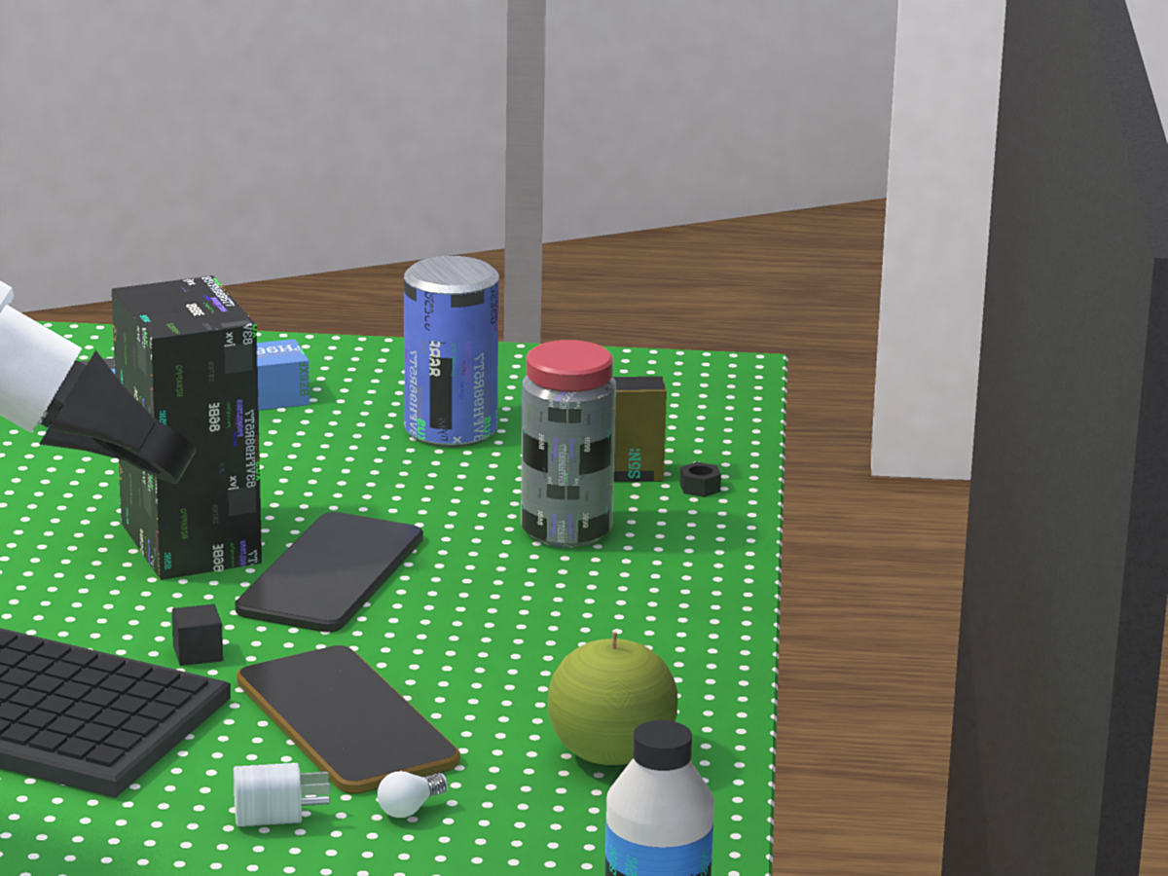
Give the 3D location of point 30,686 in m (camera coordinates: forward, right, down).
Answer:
(1.927, -0.326, 0.147)

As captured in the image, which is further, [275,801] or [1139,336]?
[275,801]

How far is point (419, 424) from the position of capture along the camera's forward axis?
7.525 ft

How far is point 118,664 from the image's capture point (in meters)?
1.955

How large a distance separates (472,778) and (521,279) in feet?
7.238

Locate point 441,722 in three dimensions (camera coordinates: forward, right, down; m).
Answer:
(1.932, -0.084, 0.168)

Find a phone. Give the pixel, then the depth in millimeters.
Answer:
(346, 717), 1918 millimeters

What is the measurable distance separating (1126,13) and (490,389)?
27.81 inches

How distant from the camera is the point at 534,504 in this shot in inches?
84.38

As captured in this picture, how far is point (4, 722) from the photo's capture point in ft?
6.190

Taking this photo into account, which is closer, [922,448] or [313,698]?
[313,698]

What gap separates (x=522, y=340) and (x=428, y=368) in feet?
5.926

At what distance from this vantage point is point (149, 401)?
2.055 meters

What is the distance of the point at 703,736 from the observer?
1923mm

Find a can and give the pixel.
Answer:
(451, 350)

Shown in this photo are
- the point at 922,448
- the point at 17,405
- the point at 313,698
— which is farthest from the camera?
the point at 922,448

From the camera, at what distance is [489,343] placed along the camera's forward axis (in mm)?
2275

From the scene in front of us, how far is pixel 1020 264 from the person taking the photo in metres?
2.108

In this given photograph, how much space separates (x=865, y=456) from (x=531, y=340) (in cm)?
60.6
